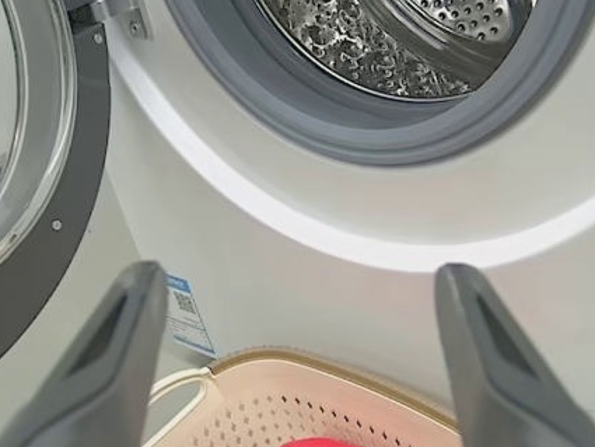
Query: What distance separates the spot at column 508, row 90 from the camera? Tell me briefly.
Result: It's 0.419 metres away.
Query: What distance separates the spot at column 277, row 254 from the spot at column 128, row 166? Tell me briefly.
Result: Around 0.177 metres, point to point.
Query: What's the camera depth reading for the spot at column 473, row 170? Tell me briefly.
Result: The depth is 0.466 metres.
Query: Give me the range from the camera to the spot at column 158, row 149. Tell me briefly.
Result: Roughly 0.605 metres from the viewpoint.
